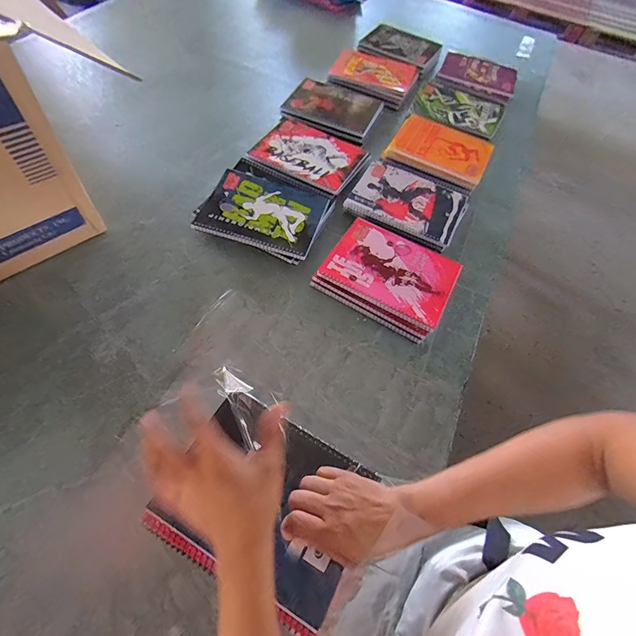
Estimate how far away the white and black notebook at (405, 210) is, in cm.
68.1
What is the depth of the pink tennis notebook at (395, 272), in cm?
58.3
